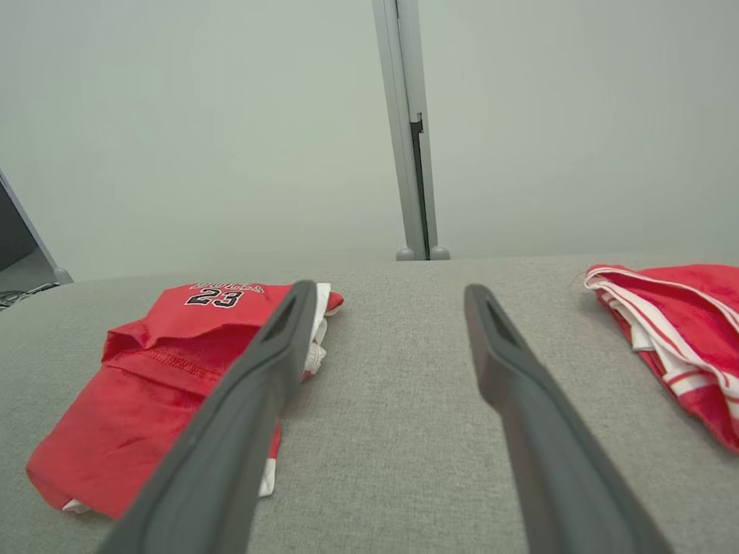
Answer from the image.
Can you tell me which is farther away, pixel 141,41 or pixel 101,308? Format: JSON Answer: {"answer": "pixel 141,41"}
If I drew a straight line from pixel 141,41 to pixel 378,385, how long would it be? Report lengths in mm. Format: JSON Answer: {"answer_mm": 773}
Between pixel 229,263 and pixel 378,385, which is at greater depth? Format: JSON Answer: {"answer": "pixel 229,263"}
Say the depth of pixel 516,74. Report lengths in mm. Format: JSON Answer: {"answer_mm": 557}
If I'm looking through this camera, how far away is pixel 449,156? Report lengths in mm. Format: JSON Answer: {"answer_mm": 649}
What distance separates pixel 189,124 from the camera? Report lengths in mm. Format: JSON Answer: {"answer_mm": 742}
